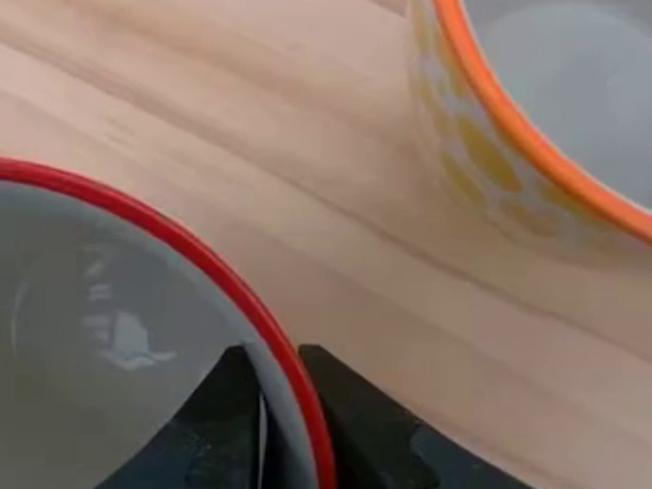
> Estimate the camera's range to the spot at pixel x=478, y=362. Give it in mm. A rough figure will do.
~167 millimetres.
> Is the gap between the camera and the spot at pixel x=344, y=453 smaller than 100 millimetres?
Yes.
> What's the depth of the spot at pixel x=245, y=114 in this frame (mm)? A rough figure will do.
~174 millimetres.
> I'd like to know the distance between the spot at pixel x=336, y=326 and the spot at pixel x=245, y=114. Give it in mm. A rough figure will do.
~64 millimetres.
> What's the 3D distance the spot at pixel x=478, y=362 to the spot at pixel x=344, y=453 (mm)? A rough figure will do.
~97 millimetres.
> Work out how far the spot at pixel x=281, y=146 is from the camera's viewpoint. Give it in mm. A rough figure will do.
~173 millimetres.
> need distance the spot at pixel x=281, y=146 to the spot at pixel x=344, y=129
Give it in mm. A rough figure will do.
~18 millimetres.
